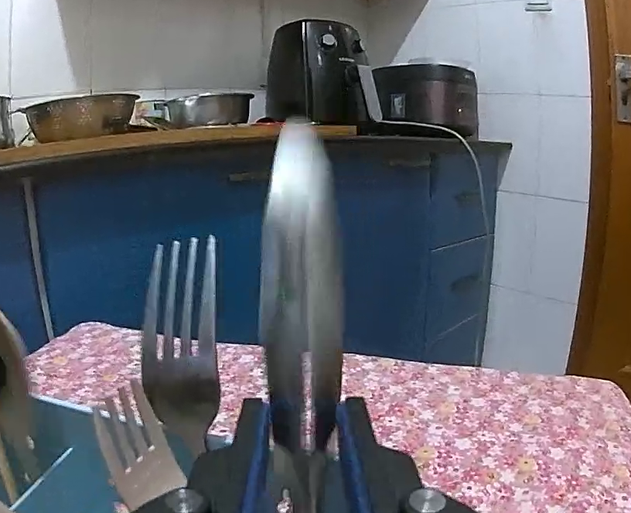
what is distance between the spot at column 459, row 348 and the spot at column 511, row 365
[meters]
Roughly 0.243 meters

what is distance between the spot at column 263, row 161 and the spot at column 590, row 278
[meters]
Roughly 0.970 meters

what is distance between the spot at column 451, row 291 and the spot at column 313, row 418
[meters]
Roughly 1.170 meters

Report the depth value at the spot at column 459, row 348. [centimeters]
Roughly 132.5 centimeters

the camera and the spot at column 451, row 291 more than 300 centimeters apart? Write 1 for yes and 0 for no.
0

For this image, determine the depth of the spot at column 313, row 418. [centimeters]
Roughly 11.5 centimeters

